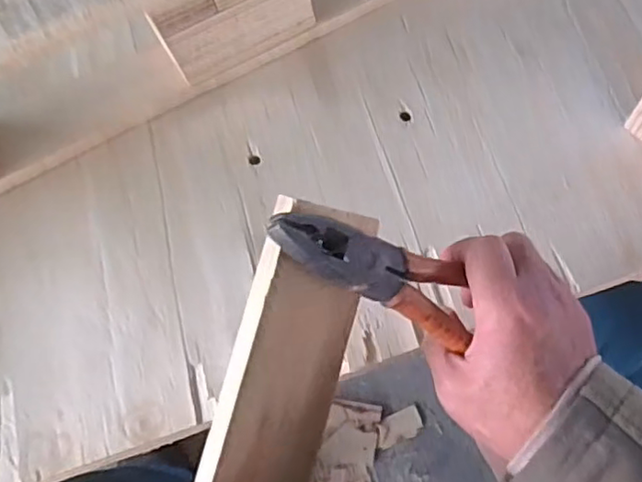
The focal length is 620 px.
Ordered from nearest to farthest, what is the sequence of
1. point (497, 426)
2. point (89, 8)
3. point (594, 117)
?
point (497, 426), point (89, 8), point (594, 117)

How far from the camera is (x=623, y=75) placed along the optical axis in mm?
496

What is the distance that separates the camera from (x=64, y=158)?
0.53 m

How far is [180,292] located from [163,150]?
122mm

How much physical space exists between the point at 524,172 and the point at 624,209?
8.5 centimetres

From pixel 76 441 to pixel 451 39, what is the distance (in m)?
0.42

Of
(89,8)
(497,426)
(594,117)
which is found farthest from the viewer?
(594,117)

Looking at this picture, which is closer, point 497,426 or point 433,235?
point 497,426

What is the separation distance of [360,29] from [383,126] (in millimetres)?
102

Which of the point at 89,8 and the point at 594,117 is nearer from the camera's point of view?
the point at 89,8

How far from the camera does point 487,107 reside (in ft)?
1.65

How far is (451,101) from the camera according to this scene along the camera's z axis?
508 millimetres

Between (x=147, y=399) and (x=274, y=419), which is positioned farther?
(x=147, y=399)

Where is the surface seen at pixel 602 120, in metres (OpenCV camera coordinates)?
(0.238, -0.102, 0.484)

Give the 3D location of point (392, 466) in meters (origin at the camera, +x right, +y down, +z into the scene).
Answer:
(0.119, 0.357, 1.009)

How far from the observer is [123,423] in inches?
17.84

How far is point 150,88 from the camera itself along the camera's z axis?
0.55 m

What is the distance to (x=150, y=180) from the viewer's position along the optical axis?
1.693 feet

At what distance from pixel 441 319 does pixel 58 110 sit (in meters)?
0.38

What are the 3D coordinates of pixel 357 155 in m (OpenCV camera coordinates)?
(0.031, -0.070, 0.500)

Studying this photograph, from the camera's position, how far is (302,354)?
33.3cm

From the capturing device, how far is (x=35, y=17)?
0.43m

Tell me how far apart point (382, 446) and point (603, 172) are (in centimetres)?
68.0
